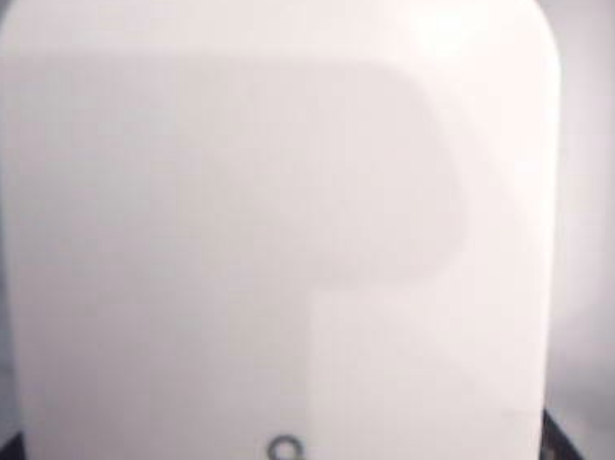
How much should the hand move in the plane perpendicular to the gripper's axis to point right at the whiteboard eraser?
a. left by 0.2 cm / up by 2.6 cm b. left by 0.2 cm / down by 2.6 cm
a
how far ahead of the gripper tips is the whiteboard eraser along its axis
0.6 cm.
